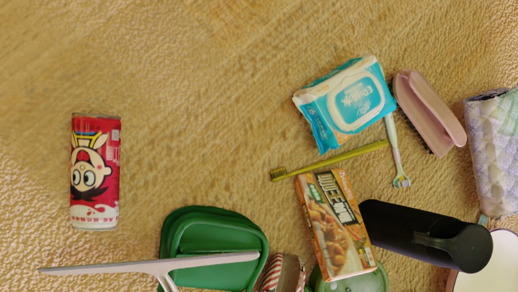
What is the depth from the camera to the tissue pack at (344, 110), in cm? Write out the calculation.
Edge pixels: (308, 123), (385, 79)
Actual size across the view ≈ 12.3 cm
Apparent size = sqrt((385 - 308)^2 + (123 - 79)^2) = 89 px
Focal length ≈ 570 px
Depth = focal length * actual size / apparent size = 570 * 12.3 / 89 = 78.8 cm
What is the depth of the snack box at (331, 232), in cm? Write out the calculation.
Edge pixels: (318, 171), (352, 276)
Actual size across the view ≈ 15.2 cm
Apparent size = sqrt((352 - 318)^2 + (276 - 171)^2) = 110 px
Depth = focal length * actual size / apparent size = 570 * 15.2 / 110 = 78.8 cm
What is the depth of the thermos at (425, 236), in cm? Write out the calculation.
Edge pixels: (363, 220), (492, 253)
Actual size across the view ≈ 17.7 cm
Apparent size = sqrt((492 - 363)^2 + (253 - 220)^2) = 133 px
Depth = focal length * actual size / apparent size = 570 * 17.7 / 133 = 75.9 cm
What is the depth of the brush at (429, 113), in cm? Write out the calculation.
Edge pixels: (398, 70), (452, 147)
Actual size across the view ≈ 14.0 cm
Apparent size = sqrt((452 - 398)^2 + (147 - 70)^2) = 94 px
Depth = focal length * actual size / apparent size = 570 * 14.0 / 94 = 84.9 cm
